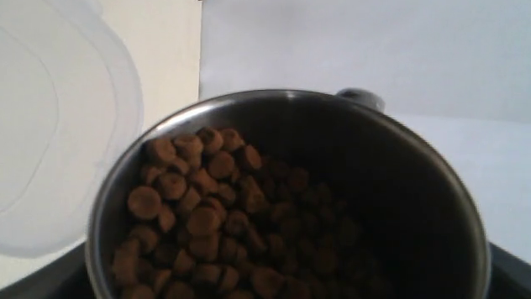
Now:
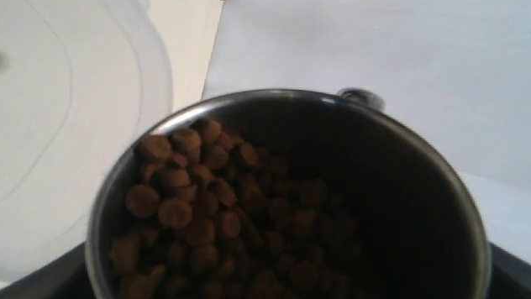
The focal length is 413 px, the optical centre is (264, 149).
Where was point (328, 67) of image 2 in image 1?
[311, 45]
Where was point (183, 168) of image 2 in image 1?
moved
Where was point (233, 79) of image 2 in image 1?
[224, 74]
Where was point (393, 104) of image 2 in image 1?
[379, 68]
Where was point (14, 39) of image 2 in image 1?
[8, 70]
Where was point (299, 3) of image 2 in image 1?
out of view
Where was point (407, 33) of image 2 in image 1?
out of view
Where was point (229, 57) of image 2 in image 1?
[217, 54]
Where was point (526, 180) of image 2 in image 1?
[519, 117]
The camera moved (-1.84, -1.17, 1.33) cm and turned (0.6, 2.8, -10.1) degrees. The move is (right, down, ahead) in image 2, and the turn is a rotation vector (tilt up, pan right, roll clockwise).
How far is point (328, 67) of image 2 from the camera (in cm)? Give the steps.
Match in image 1: (311, 45)
Lens distortion: small
Corrected for the turn = (311, 45) rotated by (-0.6, -2.8, 10.1) degrees = (308, 58)
Parallax in x = 308 - 328 = -20 px
Pixels from centre = 308 - 264 = 44 px
Depth = (focal length * move right - pixels from centre * move ahead) / parallax = (413 * (-1.84) - 44 * 1.33) / (-20) = (-759.92 - 58.52) / (-20) = -818.44 / (-20) = 40.9 cm
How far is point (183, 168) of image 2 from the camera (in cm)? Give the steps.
Match in image 1: it moved, so can't triangulate
Depth by eye: about 10.4 cm
